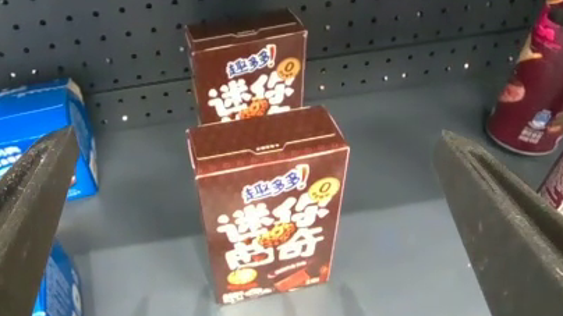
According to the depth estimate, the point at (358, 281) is 37 centimetres from the camera.
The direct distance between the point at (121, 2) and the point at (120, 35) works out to 4 centimetres.
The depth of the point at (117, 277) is 37 centimetres.
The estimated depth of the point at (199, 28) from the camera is 41 centimetres.
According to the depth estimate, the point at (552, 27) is 41 centimetres from the camera.
